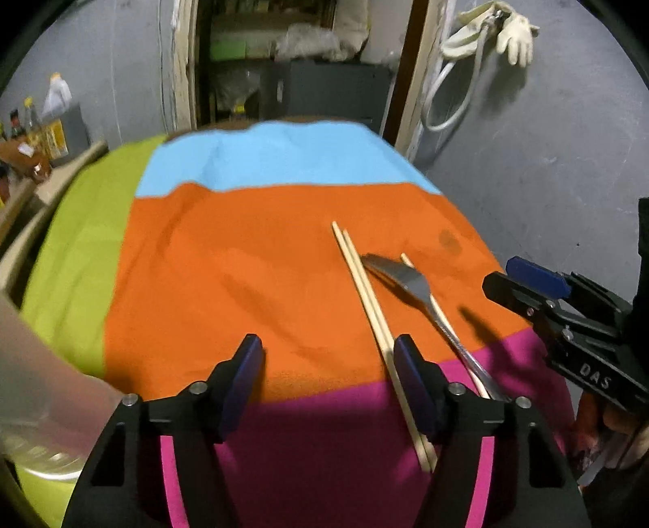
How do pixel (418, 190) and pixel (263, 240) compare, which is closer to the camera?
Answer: Pixel (263, 240)
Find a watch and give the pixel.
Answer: Watch not found
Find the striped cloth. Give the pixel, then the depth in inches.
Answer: (243, 252), 6.8 inches
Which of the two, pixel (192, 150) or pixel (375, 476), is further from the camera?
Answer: Pixel (192, 150)
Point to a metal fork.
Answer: (410, 280)
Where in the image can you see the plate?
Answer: Not in view
